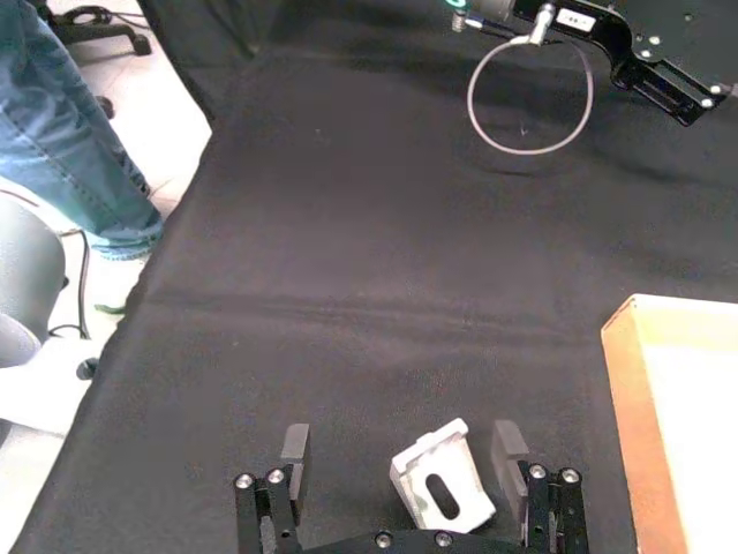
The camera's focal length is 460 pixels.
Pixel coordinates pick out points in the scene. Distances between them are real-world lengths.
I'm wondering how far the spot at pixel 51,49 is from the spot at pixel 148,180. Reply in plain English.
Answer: About 497 millimetres apart.
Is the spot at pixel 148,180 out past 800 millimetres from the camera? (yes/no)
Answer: yes
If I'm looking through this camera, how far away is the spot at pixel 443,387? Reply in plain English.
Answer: It's roughly 249 millimetres from the lens.
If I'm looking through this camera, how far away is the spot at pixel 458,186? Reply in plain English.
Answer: Looks like 330 millimetres.
